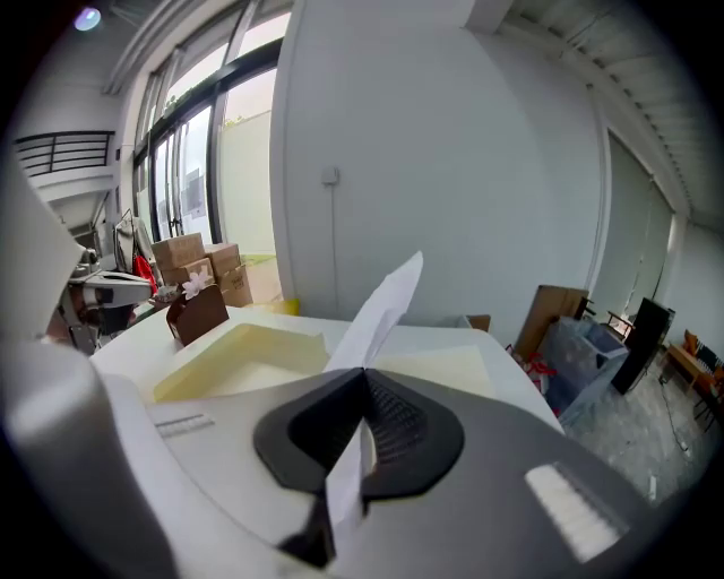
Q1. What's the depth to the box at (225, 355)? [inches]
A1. 11.1

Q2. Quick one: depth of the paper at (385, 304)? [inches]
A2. 5.7

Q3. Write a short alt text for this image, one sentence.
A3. Fisheye view from a gripper holding a white sheet-like piece above a white table in a bright room with large windows.

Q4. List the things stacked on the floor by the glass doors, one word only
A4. Boxes

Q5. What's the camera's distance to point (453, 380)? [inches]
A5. 8.4

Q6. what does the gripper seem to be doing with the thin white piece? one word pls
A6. Holding

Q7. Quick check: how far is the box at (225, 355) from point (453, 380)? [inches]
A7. 16.6

